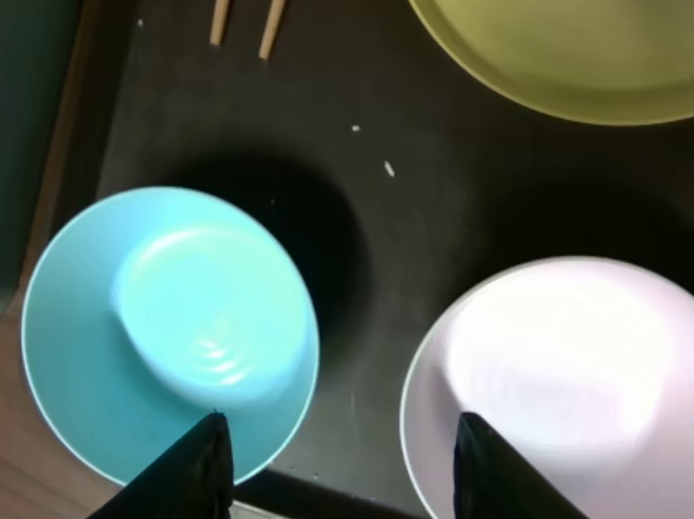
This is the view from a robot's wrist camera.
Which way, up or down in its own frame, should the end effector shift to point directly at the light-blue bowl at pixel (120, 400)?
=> down
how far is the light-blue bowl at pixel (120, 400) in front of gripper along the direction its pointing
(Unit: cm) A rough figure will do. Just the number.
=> 12
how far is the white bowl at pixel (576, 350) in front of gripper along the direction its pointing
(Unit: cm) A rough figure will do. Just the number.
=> 12
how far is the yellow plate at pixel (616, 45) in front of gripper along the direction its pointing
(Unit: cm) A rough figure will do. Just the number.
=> 16
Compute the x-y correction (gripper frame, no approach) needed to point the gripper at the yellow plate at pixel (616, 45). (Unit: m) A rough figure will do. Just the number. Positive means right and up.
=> [0.11, 0.06]
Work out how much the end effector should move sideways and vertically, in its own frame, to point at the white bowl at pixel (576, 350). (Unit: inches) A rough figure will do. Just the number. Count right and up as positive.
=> [4, -2]
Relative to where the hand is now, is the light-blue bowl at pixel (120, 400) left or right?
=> left
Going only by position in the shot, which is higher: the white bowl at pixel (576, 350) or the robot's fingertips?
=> the white bowl at pixel (576, 350)
